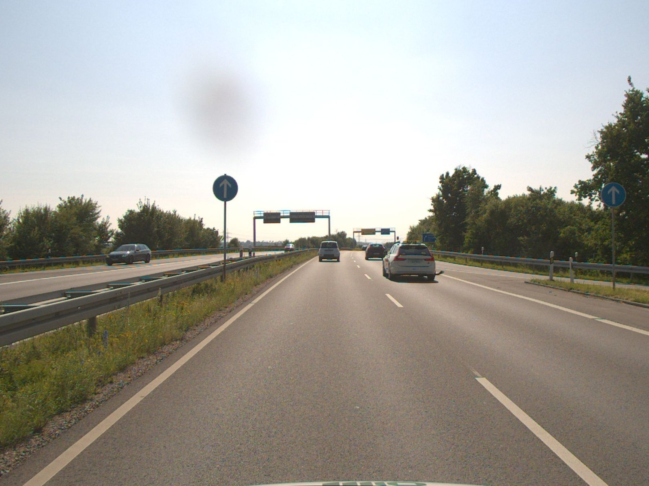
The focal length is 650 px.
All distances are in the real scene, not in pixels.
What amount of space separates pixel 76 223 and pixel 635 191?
43.8 meters

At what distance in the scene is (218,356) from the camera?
28.3 ft

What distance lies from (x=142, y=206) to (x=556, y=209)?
49.7 metres

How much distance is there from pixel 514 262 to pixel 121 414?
43414mm

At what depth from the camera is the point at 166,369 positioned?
7696mm

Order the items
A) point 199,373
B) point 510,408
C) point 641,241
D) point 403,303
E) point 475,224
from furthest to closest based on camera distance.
point 475,224 > point 641,241 > point 403,303 > point 199,373 > point 510,408

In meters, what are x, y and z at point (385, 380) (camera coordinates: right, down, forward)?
(0.67, 1.43, 7.15)

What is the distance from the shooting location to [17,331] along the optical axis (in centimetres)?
681

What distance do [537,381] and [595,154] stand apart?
106ft

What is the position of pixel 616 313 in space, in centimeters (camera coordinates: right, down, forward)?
(648, 149, 1441)

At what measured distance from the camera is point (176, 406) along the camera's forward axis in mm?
6078

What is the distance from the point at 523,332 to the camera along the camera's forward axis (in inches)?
436

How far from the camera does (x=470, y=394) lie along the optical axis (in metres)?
6.42

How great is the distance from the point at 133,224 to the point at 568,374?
71.7m

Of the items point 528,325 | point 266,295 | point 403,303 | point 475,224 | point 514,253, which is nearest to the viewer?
point 528,325

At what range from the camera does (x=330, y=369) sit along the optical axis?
777cm

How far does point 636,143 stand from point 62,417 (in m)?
33.6

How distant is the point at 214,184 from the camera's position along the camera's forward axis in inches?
780

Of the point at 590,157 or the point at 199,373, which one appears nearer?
the point at 199,373

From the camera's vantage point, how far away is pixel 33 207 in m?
53.8

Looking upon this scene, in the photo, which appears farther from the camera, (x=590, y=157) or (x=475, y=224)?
(x=475, y=224)

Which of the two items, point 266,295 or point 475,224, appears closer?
point 266,295

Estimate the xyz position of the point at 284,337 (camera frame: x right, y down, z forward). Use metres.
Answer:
(-0.64, 1.43, 10.44)
